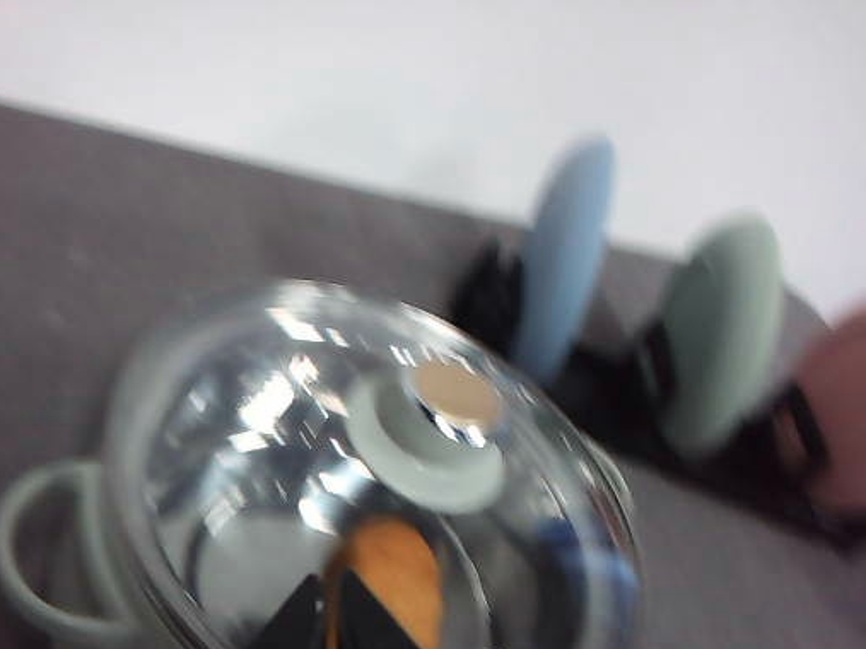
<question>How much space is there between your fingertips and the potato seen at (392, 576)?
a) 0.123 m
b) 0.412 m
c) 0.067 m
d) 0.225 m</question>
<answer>d</answer>
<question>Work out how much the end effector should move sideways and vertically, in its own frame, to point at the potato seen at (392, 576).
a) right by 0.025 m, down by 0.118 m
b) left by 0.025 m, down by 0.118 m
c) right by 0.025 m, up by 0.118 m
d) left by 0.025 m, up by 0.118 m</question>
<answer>a</answer>
